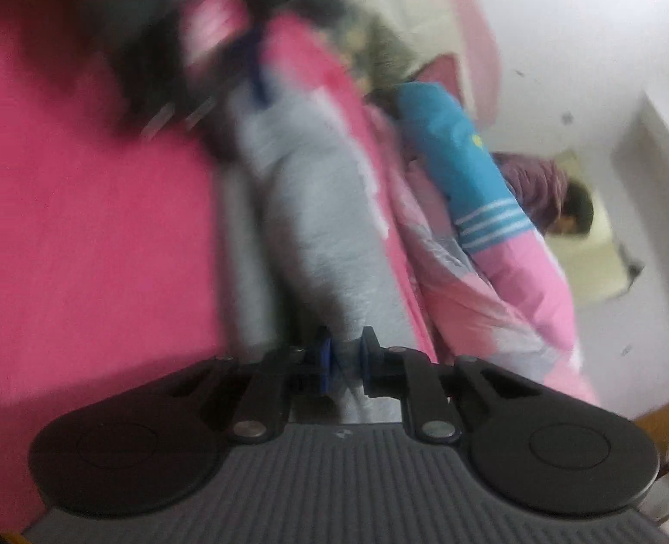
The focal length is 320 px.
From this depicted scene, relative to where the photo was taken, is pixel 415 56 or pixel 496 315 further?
pixel 415 56

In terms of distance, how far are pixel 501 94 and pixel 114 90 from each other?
1.65 meters

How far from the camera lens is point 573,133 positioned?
1.61 metres

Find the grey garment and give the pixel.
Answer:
(321, 219)

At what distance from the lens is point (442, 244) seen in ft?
1.93

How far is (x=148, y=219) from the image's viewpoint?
12.5cm

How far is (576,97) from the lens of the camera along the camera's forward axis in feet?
4.22

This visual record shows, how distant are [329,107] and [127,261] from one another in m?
0.46

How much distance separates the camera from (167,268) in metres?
0.13

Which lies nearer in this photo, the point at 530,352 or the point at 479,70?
the point at 530,352

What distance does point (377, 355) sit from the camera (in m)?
0.10

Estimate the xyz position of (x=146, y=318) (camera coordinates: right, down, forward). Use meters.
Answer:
(-0.074, 0.019, 0.111)

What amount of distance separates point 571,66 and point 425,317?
5.323 feet

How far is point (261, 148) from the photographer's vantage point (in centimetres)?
17.5

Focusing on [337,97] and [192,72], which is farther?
[337,97]

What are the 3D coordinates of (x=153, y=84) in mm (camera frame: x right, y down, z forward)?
(-72, -72, 96)

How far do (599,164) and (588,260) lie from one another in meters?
1.15

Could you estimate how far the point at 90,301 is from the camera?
0.09 metres
